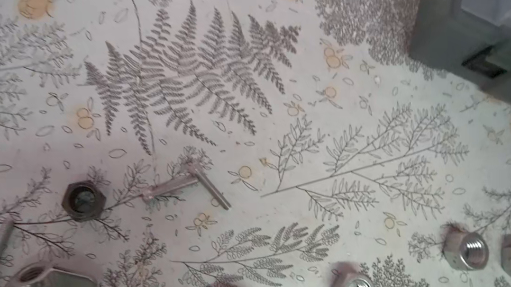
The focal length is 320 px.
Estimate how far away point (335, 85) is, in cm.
23.6
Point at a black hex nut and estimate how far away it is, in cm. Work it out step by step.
Pixel: (83, 199)
Edges: (68, 185), (97, 217)
Apparent size = √((97 − 68)² + (217 − 185)²) = 43 px
True size ≈ 2.4 cm
Depth = focal length × true size / apparent size = 320 × 2.4 / 43 = 17.9 cm
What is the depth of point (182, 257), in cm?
19.6
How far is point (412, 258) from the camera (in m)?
0.219
